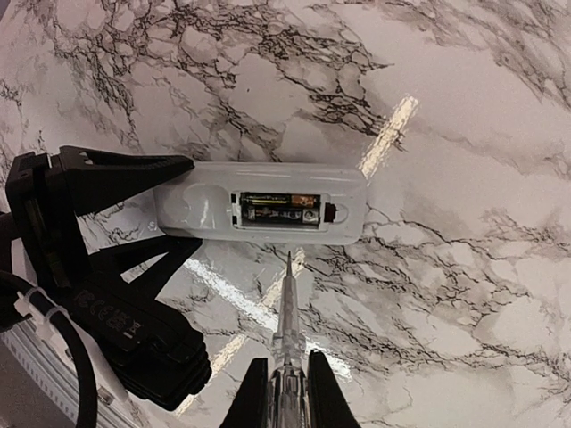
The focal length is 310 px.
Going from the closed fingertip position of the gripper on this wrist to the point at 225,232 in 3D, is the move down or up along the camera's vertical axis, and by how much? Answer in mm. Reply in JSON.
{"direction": "up", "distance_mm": 39}

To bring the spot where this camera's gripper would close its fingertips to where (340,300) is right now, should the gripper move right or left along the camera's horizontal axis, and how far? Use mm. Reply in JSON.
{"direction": "right", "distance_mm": 40}

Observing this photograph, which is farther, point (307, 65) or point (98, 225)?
point (98, 225)

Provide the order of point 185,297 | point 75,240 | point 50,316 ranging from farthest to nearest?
point 185,297
point 75,240
point 50,316

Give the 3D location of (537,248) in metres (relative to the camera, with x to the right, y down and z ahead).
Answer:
(0.190, 0.027, 0.170)

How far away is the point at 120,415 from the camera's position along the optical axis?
0.273 metres

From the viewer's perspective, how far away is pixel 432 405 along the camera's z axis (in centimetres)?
19.9

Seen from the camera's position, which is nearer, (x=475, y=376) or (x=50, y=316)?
(x=50, y=316)

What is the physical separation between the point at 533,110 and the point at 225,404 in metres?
0.345

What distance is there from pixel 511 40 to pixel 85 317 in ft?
0.954

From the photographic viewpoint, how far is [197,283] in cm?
22.6

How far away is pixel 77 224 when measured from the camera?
0.377ft

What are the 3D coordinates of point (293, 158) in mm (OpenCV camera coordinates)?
(9, -35, 200)

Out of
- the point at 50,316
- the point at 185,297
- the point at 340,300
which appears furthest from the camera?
the point at 185,297

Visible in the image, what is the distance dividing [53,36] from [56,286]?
29.7 cm

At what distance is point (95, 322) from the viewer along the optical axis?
7.8 centimetres

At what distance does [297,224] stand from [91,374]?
135mm

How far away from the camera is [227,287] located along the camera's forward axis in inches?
8.70

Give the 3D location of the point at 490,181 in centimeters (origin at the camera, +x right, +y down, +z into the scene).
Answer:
(14.3, -2.1, 17.4)

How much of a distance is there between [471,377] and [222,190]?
0.238m

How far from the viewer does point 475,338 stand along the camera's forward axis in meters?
0.186

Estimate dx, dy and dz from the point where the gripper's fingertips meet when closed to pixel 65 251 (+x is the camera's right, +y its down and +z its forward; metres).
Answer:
(-0.097, -0.033, 0.019)

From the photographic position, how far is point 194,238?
198mm

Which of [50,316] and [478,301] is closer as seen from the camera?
[50,316]

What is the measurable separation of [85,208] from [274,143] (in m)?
0.126

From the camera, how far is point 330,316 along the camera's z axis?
20.7cm

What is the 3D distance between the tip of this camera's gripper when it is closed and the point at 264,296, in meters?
0.123
